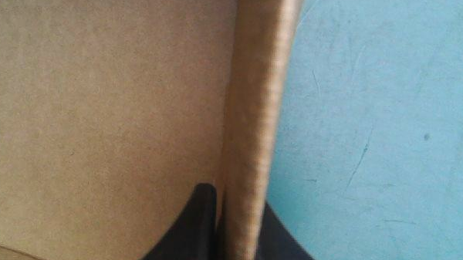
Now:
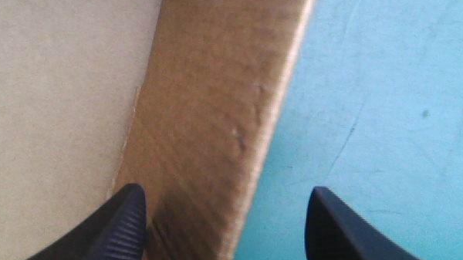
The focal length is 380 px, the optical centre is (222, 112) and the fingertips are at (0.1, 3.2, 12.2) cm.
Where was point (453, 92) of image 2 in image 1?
[448, 119]
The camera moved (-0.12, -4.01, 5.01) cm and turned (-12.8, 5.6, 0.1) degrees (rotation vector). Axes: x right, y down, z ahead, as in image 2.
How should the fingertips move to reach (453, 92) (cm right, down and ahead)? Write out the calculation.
Match in image 1: (448, 119)
Lens distortion: small
With the camera's turn undone = (448, 119) rotated by (12.8, -5.6, -0.1) degrees = (404, 34)
Disparity in y = 34 - 92 = -58 px
Pixels from centre = 34 - 112 = -78 px
Depth = (focal length * move down - pixels from centre * move ahead) / disparity = (380 * (-4.01) - (-78) * 5.01) / (-58) = (-1523.8 - (-390.78)) / (-58) = -1133.02 / (-58) = 19.5 cm
Right of the camera: about 11.7 cm
Down from the camera: about -1.0 cm
Offset = (right, down, depth) - fingertips = (11.7, -1.0, 19.5) - (0.1, 3.2, 12.2) = (11.6, -4.2, 7.3) cm
Would closing now pinch that exact spot? no
